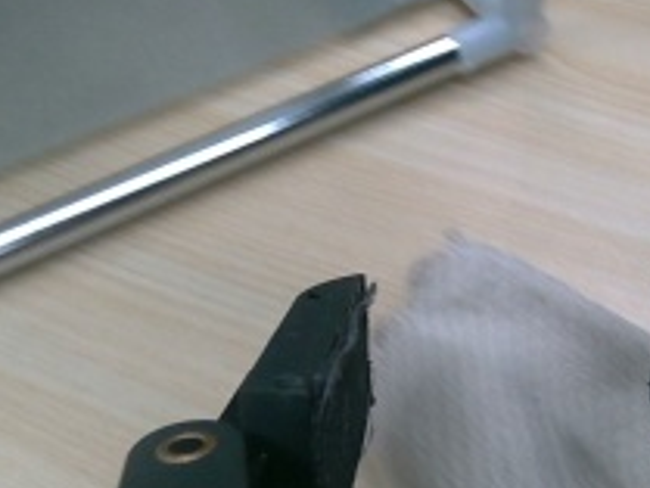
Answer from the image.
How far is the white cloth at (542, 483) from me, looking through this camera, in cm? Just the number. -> 9.0
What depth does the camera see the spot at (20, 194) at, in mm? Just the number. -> 183
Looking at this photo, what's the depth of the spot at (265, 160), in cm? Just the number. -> 17.8
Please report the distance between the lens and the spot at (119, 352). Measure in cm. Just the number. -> 15.2
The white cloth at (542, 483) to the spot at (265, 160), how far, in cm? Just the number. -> 11.3
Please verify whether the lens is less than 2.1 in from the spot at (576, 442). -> Nope.
